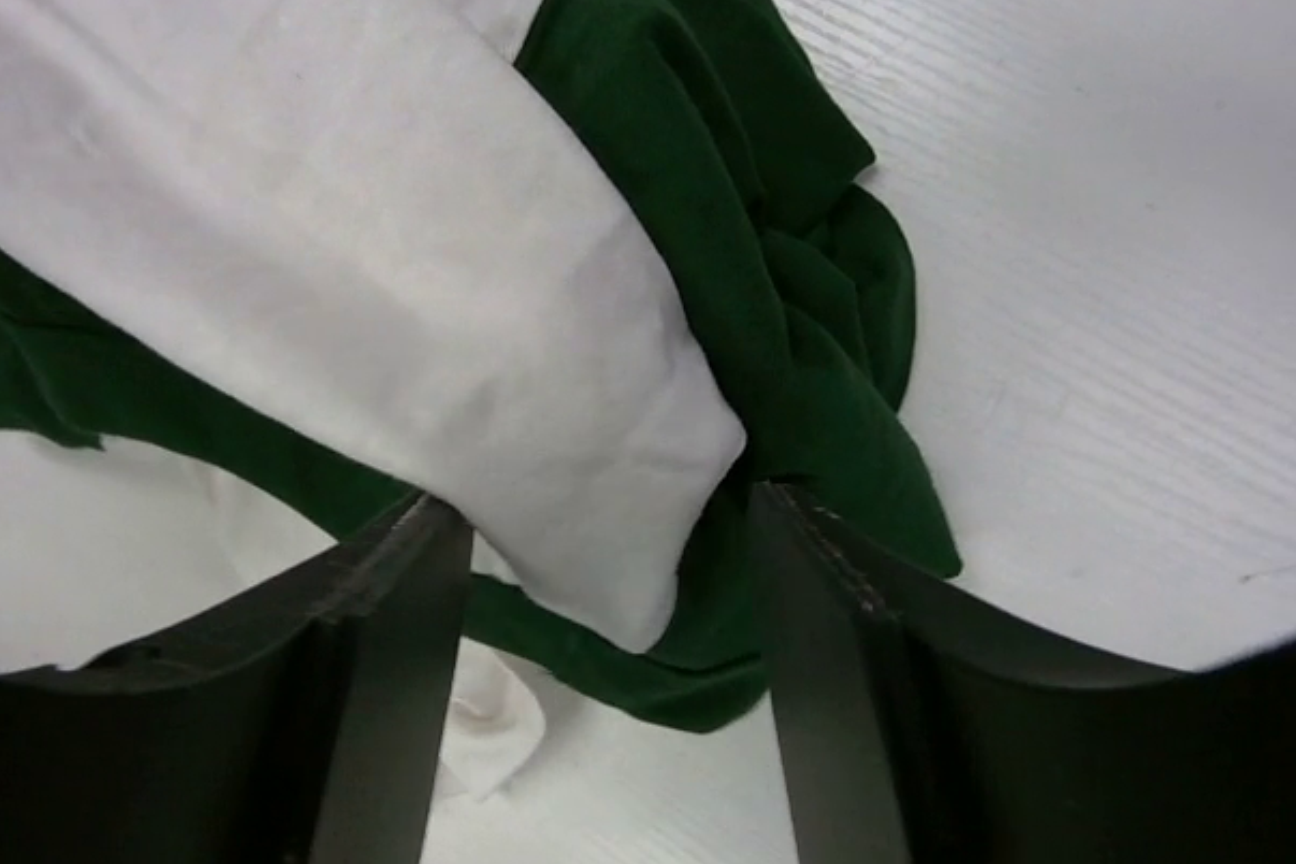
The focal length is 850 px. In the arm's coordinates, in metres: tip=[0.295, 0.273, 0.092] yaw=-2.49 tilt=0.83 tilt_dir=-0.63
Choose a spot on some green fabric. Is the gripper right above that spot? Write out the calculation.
Green fabric: at (665, 54)
Going straight down, the gripper lands at: (611, 499)
Offset right in the image ≈ 0.004 m
Offset up in the image ≈ 0.084 m
Image right, in the arm's axes = (cos(yaw), sin(yaw)) = (cos(-2.49), sin(-2.49)) = (-0.795, -0.606)
Image up, in the arm's axes = (-sin(yaw), cos(yaw)) = (0.606, -0.795)
Move = offset right × image right + offset up × image up = 0.004 × (-0.795, -0.606) + 0.084 × (0.606, -0.795) = (0.048, -0.069) m
Target = tip + move = (0.295, 0.273) + (0.048, -0.069) = (0.343, 0.204) m
Distance to move = √(0.048² + (-0.069)²) = 0.084 m
Lined up (within 0.02 m)? 0.084 ≥ 0.02, so no
